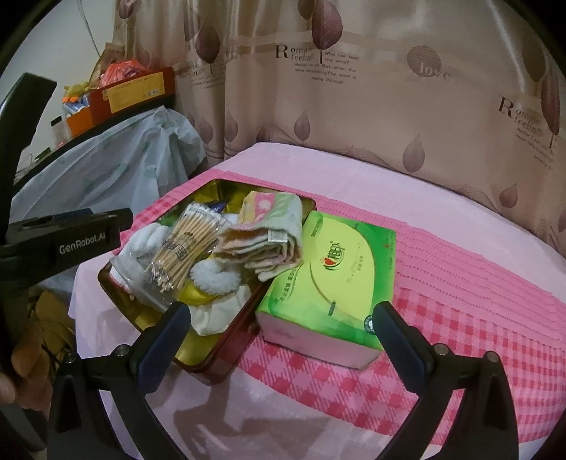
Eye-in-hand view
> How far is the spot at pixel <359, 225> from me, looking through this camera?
206 mm
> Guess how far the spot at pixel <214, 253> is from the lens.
178 mm
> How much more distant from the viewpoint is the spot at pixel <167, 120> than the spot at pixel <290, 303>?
521 mm
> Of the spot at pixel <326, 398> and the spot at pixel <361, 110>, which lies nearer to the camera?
the spot at pixel <326, 398>
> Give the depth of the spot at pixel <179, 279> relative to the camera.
169 mm
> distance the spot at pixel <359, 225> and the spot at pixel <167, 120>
828 mm
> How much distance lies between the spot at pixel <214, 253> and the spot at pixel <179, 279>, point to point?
37 mm
